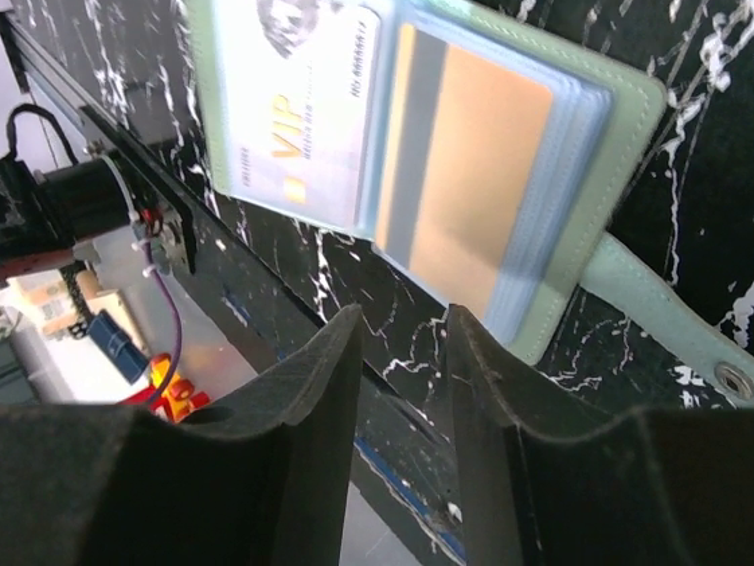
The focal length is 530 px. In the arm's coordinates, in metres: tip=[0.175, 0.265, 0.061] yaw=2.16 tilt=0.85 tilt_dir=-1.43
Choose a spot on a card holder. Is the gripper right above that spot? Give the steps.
Card holder: at (383, 109)
Spot straight below the gripper: (483, 271)
Gap right in the image ~ -0.044 m
Gap up in the image ~ 0.044 m
Image right, in the arm's axes = (cos(yaw), sin(yaw)) = (cos(2.16), sin(2.16)) = (-0.556, 0.831)
Image up, in the arm's axes = (-sin(yaw), cos(yaw)) = (-0.831, -0.556)
Move = gap right * image right + gap up * image up = -0.044 * (-0.556, 0.831) + 0.044 * (-0.831, -0.556) = (-0.012, -0.061) m
New position = tip + move = (0.175, 0.265) + (-0.012, -0.061) = (0.163, 0.204) m
Distance to move = sqrt((-0.012)**2 + (-0.061)**2) = 0.062 m
Lined up (within 0.02 m)? 0.062 >= 0.02, so no
